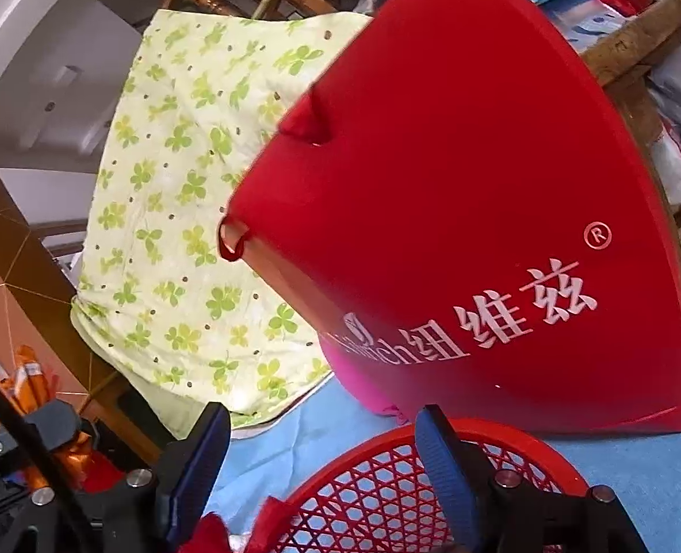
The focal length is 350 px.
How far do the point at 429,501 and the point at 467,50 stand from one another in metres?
0.273

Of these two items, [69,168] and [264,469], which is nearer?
[264,469]

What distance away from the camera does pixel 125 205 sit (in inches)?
42.63

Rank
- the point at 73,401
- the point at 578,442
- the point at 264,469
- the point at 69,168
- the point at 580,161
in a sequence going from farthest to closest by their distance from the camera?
1. the point at 69,168
2. the point at 73,401
3. the point at 264,469
4. the point at 578,442
5. the point at 580,161

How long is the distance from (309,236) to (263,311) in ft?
2.923

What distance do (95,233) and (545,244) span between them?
1.417 m

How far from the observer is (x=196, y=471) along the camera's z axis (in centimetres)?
7.9

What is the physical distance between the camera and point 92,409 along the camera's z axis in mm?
973

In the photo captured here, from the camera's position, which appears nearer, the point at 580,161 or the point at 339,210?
the point at 580,161

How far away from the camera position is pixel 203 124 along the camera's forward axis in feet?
2.777

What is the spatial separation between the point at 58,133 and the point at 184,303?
2.591 meters

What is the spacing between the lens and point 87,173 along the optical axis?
2.688 metres

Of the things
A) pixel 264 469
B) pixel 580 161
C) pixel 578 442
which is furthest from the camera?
pixel 264 469

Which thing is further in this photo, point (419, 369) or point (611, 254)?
point (419, 369)

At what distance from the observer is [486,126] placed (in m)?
0.124

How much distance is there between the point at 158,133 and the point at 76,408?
104.8 centimetres

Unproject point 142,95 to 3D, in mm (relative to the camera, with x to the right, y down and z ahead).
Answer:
(-707, -692, 1030)

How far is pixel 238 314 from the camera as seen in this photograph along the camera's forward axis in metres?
1.077

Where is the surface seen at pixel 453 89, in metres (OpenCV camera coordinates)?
(0.045, -0.074, 0.120)

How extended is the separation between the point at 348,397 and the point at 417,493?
43.5 cm

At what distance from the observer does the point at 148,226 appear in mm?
1083

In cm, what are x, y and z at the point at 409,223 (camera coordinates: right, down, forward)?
(3.3, -2.5, 16.7)

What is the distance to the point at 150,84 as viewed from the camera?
1.025 metres
